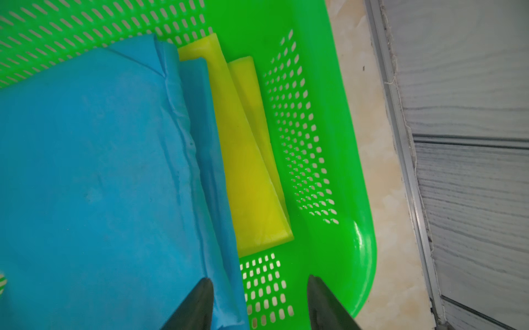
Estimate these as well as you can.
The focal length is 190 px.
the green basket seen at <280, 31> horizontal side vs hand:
right
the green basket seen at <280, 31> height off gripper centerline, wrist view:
up: 0.112 m
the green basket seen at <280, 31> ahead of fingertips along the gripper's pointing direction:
0.090 m
